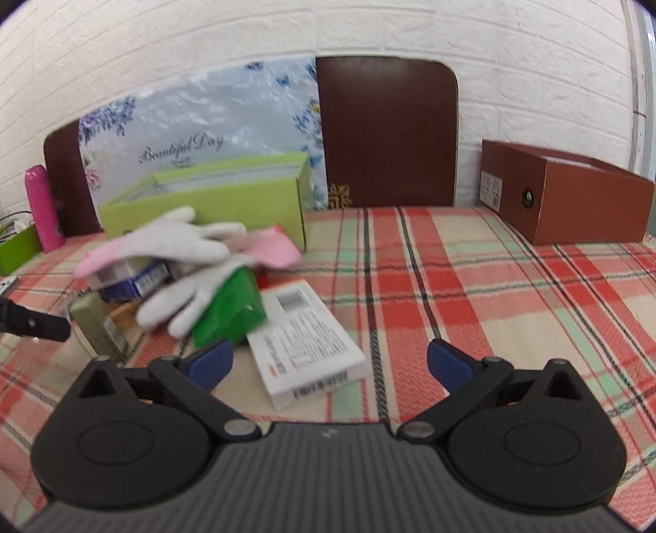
Suppose the arm on whichever side of the frame is closer handles the brown box at pixel (x=574, y=205). Is that the right-side arm? Answer: yes
If you read the photo like a line of Hebrew text, does the brown box at pixel (x=574, y=205) come before or after the middle? Answer: before
